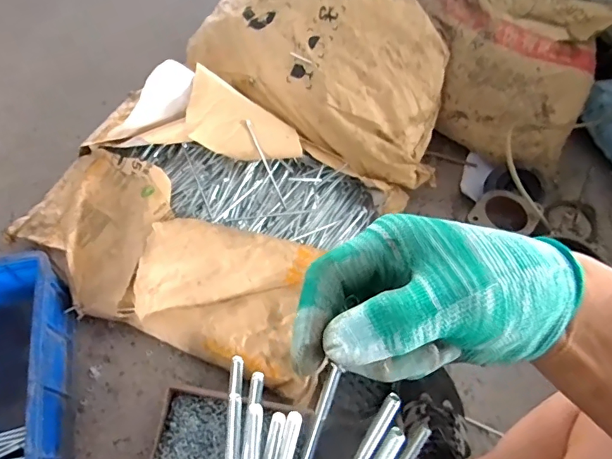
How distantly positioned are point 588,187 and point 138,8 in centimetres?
120.9

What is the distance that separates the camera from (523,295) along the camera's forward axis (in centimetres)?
21.0

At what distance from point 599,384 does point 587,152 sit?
3.237 ft

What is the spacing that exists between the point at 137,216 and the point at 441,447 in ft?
2.01

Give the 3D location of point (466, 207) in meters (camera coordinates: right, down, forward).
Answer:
(0.345, -0.048, 0.992)

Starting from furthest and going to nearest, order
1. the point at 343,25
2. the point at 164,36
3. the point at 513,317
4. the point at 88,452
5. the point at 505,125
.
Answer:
the point at 164,36 → the point at 505,125 → the point at 343,25 → the point at 88,452 → the point at 513,317

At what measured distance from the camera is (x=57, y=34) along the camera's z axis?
1137 mm

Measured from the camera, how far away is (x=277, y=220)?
885 mm

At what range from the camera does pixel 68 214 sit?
2.595 feet

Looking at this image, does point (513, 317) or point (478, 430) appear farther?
point (478, 430)

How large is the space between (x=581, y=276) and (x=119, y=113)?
2.895 feet

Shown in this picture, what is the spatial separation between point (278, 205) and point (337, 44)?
0.34m

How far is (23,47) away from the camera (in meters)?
1.11

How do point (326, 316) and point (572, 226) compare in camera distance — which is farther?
point (572, 226)

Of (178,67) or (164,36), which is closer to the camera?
(178,67)

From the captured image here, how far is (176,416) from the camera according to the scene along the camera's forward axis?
701 millimetres

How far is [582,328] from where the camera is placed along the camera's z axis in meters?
0.24

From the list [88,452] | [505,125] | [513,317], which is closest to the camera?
[513,317]

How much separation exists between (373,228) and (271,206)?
665 millimetres

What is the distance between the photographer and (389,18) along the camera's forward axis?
0.87 metres

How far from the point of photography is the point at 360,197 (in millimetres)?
950

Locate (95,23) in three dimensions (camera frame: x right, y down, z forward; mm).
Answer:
(-564, -551, 1158)

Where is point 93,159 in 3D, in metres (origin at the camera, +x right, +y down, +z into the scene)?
(-0.415, -0.137, 0.853)
